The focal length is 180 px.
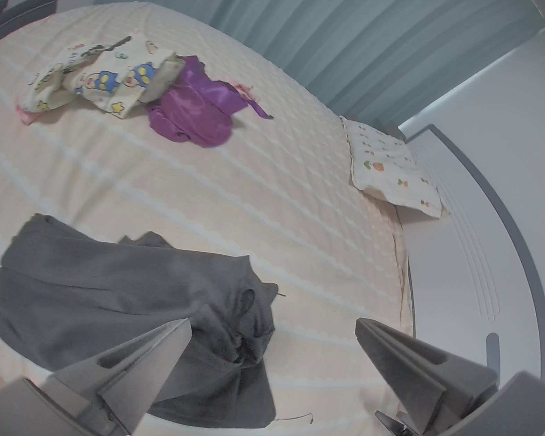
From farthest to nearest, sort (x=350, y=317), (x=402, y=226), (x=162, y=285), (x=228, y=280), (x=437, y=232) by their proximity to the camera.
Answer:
(x=402, y=226) → (x=437, y=232) → (x=350, y=317) → (x=228, y=280) → (x=162, y=285)

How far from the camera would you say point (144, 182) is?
0.21 meters

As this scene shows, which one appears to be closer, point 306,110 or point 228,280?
point 228,280

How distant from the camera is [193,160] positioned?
275mm

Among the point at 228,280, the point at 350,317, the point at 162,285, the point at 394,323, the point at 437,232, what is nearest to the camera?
the point at 162,285

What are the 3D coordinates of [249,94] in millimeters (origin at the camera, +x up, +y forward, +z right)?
(345, 453, -64)

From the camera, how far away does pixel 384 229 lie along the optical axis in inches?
24.52

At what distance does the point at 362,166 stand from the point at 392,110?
105.2 cm

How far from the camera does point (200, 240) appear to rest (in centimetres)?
22.6

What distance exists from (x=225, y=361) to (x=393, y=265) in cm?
61.5

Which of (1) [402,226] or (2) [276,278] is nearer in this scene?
(2) [276,278]

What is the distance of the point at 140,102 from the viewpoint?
0.762 feet

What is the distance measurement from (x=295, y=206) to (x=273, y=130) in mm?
234

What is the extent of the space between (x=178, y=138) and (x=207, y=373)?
1.095 ft

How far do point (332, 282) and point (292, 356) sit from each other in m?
0.16

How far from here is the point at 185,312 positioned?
0.15m

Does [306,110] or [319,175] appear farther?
[306,110]

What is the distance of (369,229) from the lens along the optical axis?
534 mm

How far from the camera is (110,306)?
0.11 m

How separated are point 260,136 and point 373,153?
546 millimetres

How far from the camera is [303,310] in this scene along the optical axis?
0.874 ft

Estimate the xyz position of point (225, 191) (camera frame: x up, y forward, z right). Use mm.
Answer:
(44, 285, -75)

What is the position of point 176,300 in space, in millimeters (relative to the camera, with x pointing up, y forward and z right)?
(-82, 158, -97)
